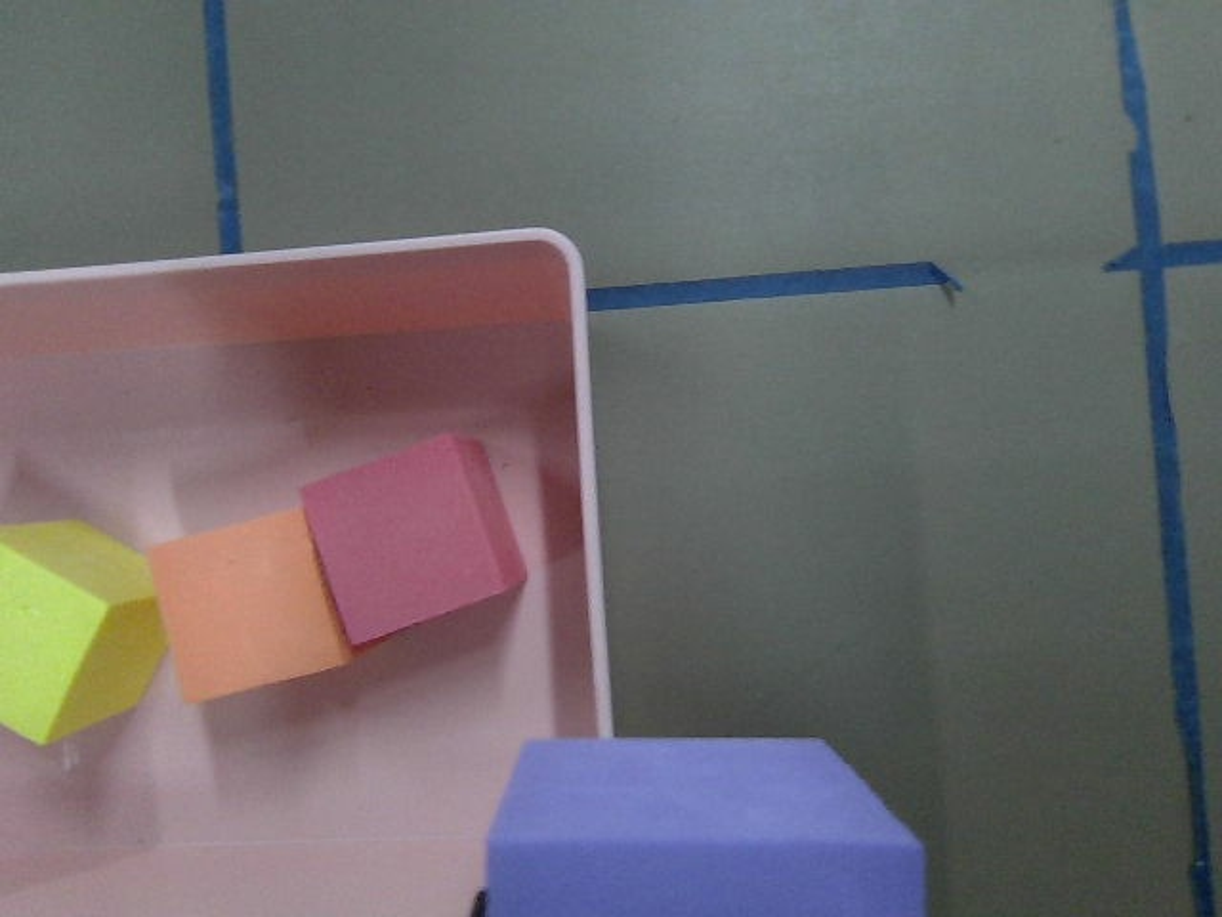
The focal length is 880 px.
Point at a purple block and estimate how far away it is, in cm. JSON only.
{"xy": [701, 835], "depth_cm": 12.4}
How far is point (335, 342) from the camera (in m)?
0.390
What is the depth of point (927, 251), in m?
0.376
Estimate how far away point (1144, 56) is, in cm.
37.2
